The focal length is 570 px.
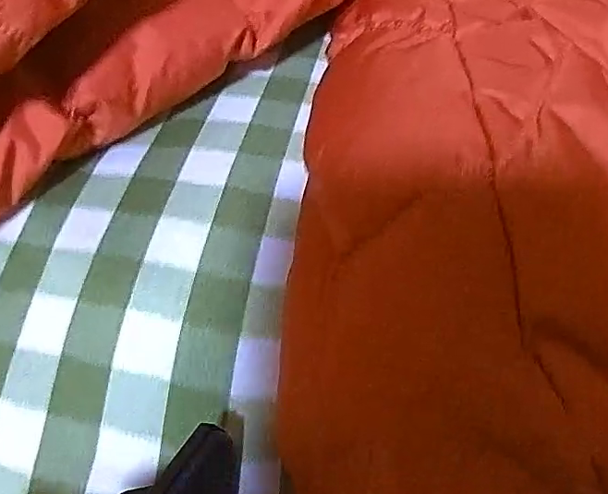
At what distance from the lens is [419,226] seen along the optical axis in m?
0.118

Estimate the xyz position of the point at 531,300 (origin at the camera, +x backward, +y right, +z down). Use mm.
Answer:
(-102, 43, 10)

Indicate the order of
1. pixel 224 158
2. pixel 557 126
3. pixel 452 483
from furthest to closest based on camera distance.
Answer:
pixel 224 158, pixel 557 126, pixel 452 483

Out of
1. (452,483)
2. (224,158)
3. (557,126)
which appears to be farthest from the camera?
(224,158)

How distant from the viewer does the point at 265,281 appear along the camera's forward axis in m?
0.148

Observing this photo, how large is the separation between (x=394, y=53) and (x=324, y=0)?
49 millimetres

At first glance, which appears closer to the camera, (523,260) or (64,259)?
(523,260)

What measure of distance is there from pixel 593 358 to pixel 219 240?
0.331 feet

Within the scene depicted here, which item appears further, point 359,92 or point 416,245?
point 359,92

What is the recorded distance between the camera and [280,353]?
135 mm

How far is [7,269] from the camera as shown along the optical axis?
0.149 meters

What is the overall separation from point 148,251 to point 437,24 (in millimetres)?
110

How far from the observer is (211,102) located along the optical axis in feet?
0.629

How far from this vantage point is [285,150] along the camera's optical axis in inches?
6.99

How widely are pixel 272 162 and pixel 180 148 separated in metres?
0.031

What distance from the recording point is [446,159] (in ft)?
0.416

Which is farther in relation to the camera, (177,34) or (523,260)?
(177,34)

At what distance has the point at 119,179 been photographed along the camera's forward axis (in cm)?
16.9

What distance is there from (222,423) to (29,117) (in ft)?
0.340

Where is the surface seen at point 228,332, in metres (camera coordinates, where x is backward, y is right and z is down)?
(-0.138, -0.019, 0.021)

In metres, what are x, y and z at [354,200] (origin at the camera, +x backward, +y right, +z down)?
(-0.132, 0.012, -0.011)

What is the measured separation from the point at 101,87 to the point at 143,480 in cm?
11.2

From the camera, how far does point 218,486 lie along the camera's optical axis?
10.4cm
